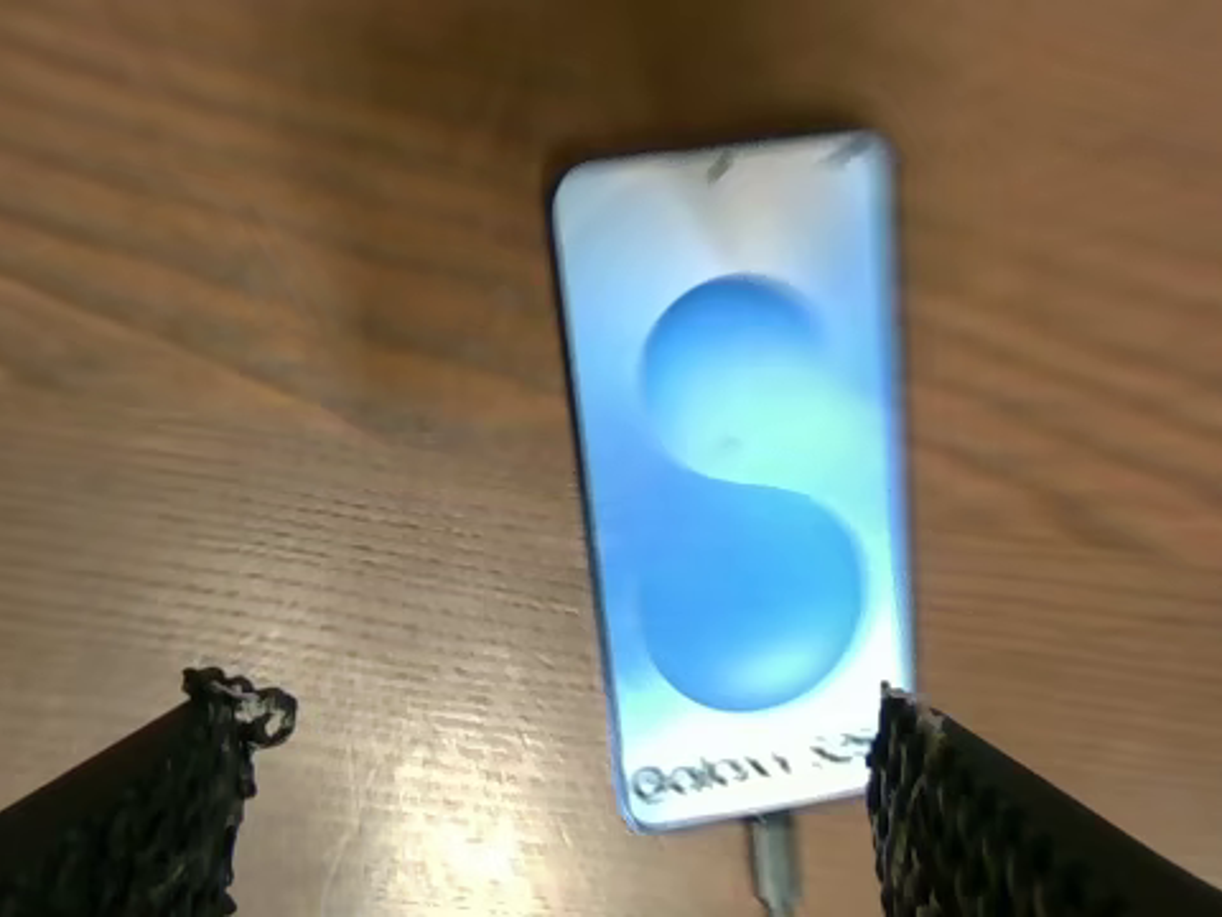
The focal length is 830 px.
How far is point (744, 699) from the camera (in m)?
0.20
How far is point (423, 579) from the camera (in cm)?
19.3
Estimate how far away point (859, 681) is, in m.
0.20
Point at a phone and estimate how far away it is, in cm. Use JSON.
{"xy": [721, 240], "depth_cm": 17.8}
